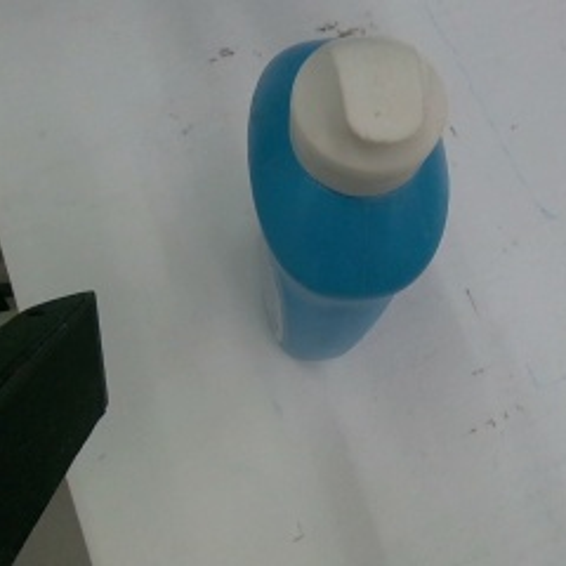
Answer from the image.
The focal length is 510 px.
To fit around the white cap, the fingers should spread 3.1 centimeters.
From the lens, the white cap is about 9.4 centimeters away.
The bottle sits 10.0 centimeters from the camera.
